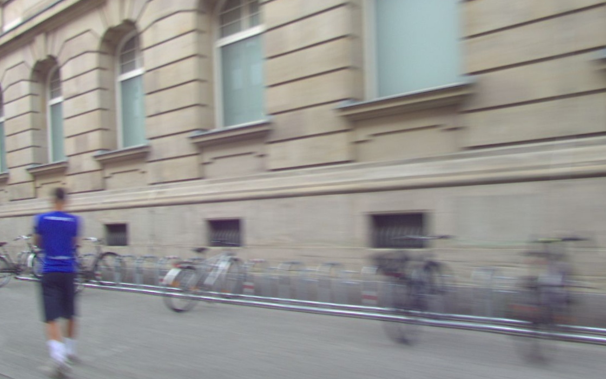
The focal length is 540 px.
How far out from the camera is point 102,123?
12.4 m

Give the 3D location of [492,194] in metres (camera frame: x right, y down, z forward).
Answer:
(2.25, 0.06, 6.73)

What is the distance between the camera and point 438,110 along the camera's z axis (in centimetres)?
748

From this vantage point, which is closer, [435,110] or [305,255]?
[435,110]

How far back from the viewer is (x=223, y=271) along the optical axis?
333 inches

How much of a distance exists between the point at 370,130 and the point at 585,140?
2763 millimetres

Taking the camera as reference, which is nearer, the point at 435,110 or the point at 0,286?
the point at 435,110

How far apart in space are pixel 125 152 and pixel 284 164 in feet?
14.0

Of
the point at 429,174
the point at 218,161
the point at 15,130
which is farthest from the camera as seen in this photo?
the point at 15,130

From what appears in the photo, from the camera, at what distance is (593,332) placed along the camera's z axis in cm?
574

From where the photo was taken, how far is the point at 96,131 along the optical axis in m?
12.4

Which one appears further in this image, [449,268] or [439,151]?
[439,151]

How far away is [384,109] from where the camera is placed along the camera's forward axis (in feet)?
25.7

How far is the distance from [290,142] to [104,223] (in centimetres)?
524

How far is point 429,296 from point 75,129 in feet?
32.8

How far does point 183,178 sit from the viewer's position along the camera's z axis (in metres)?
10.5

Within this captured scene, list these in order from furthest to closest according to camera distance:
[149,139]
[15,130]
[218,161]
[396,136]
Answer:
[15,130], [149,139], [218,161], [396,136]

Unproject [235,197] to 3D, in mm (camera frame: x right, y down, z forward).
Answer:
(-1188, 134, 9263)

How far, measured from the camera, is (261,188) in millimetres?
9044

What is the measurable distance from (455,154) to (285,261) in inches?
119

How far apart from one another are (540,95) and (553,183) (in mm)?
1077

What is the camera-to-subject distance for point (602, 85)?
633cm

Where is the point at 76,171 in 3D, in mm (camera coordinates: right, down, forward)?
(-5562, -426, 12849)
